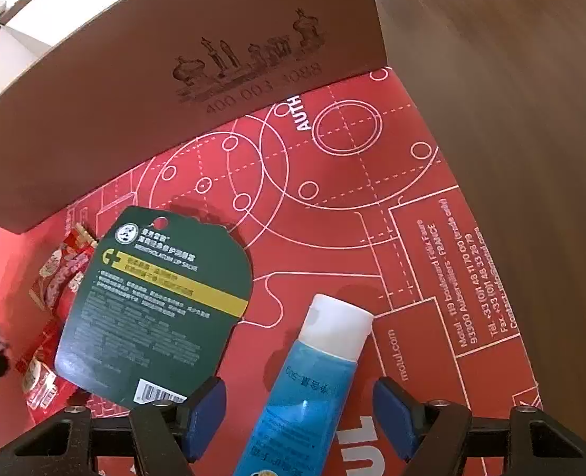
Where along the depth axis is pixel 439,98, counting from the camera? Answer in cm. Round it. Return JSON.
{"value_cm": 102}

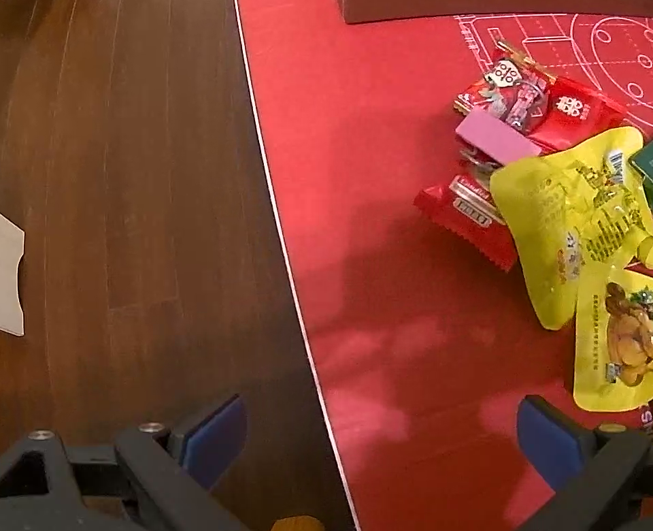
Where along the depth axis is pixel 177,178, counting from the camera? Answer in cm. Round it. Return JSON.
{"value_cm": 98}

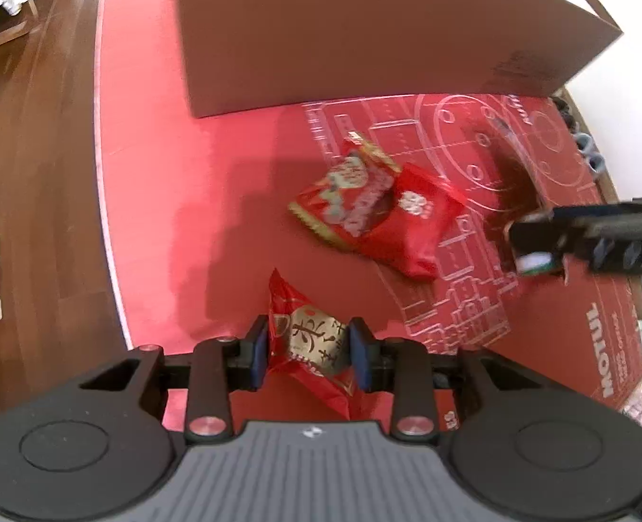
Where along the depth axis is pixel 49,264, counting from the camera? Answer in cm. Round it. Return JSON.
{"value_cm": 70}

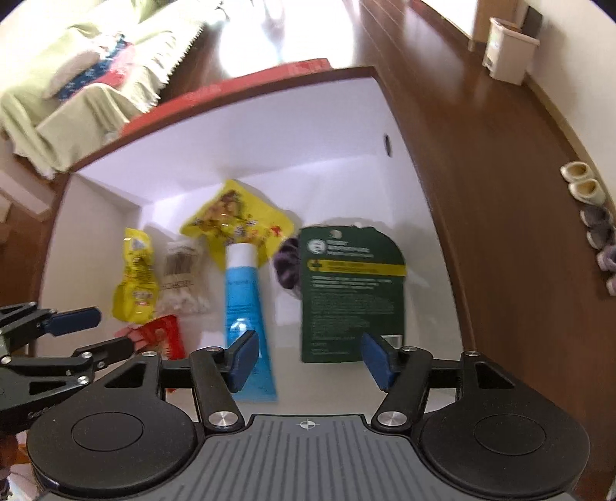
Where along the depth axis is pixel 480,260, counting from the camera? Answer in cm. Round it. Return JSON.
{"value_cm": 90}

